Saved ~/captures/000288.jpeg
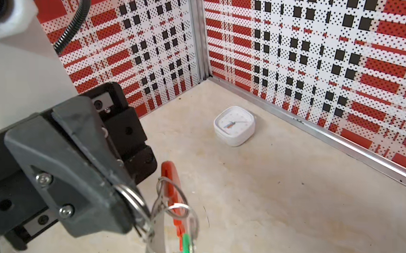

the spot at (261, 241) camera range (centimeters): 43.1
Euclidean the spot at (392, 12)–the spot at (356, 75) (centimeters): 12.6
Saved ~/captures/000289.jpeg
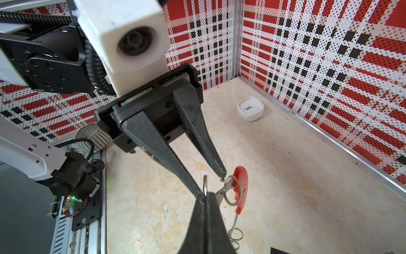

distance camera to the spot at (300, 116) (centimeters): 59.1
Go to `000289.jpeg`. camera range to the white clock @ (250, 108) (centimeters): 57.5
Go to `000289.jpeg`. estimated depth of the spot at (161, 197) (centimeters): 41.9
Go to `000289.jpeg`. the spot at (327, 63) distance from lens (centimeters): 45.3
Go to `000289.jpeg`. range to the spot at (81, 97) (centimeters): 58.1
